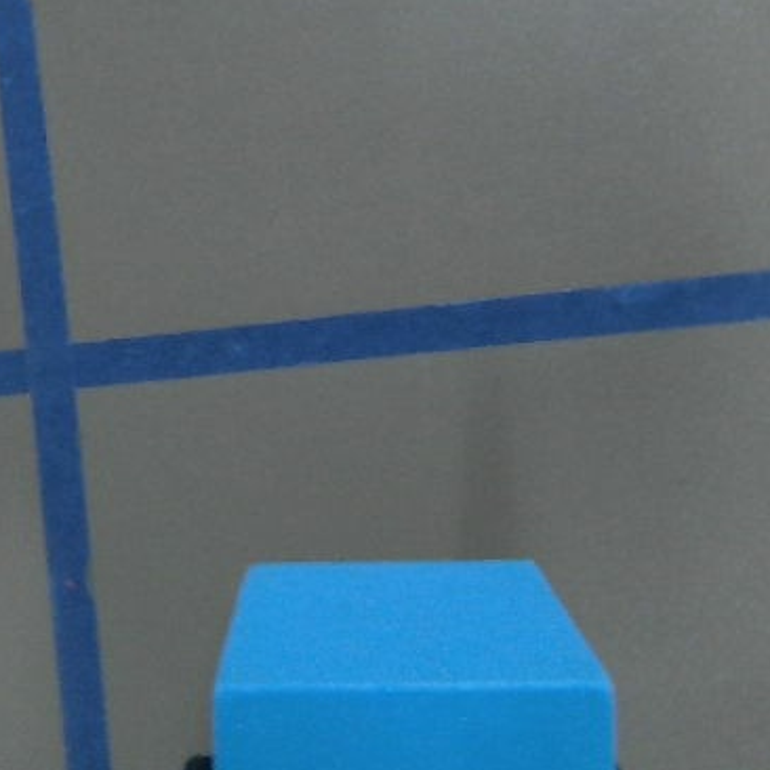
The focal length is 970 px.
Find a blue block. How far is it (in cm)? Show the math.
Position in the image: (369, 674)
Edge pixels: (219, 673), (604, 673)
Apparent size = 604 - 219 = 385 px
Actual size ≈ 4.6 cm
Distance = focal length · actual size / apparent size = 970 · 4.6 / 385 = 11.6 cm
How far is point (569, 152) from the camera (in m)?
0.204
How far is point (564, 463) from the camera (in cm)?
20.1
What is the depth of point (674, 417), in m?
0.199
